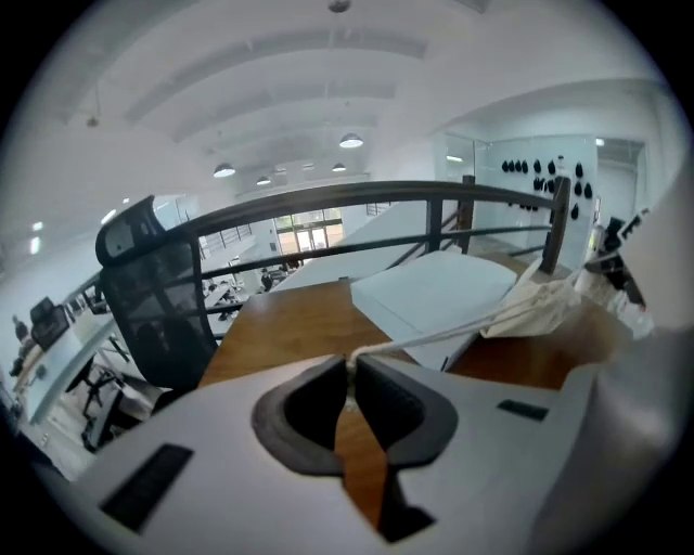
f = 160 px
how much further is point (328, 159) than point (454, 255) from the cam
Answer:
That's about 501 centimetres.
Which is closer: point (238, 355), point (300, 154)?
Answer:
Point (238, 355) is closest.
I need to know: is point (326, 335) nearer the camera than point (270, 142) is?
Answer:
Yes.
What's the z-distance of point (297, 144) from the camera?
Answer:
The camera is 431 centimetres from point (297, 144).
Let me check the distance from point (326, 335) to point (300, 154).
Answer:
Somewhere around 652 centimetres.
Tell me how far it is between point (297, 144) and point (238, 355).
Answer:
Just about 612 centimetres.
